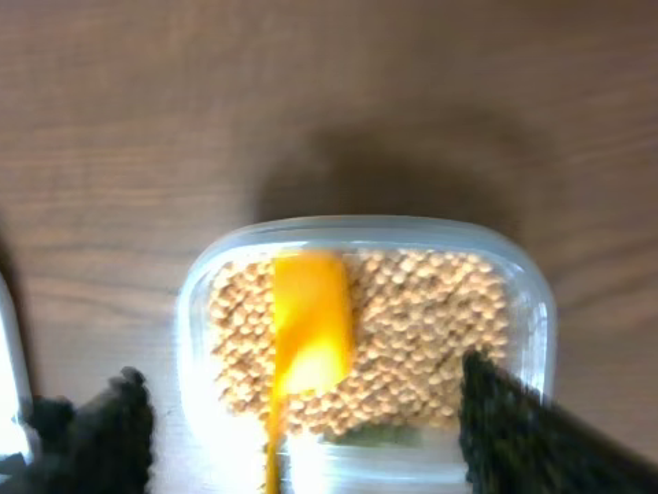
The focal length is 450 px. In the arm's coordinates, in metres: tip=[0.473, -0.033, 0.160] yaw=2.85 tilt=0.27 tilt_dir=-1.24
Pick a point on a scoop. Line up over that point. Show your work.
Scoop: at (311, 286)
Where the gripper would land: (332, 278)
Offset right in the image ≈ -0.009 m
Offset up in the image ≈ -0.003 m
Image right, in the arm's axes = (cos(yaw), sin(yaw)) = (cos(2.85), sin(2.85)) = (-0.958, 0.287)
Image up, in the arm's axes = (-sin(yaw), cos(yaw)) = (-0.287, -0.958)
Move = offset right × image right + offset up × image up = -0.009 × (-0.958, 0.287) + (-0.003) × (-0.287, -0.958) = (0.009, 0.000) m
New position = tip + move = (0.473, -0.033) + (0.009, 0.000) = (0.482, -0.033) m
Length of the move = √(0.009² + 0.000²) = 0.009 m
Lined up before the move (within 0.02 m)? 0.009 < 0.02, so yes
